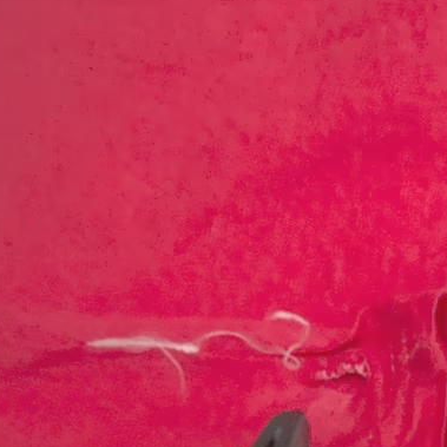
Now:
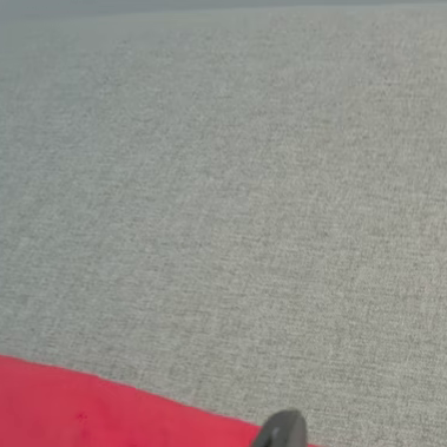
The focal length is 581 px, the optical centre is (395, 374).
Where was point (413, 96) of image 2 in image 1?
out of view
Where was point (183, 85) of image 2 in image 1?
out of view
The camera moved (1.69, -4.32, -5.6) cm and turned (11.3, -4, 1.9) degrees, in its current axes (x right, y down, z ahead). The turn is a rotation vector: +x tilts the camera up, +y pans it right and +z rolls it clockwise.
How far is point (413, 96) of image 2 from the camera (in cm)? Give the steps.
In image 1: out of view, so can't triangulate
Depth ≈ 29.0 cm
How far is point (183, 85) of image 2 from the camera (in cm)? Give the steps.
In image 1: out of view, so can't triangulate
Depth ≈ 32.5 cm
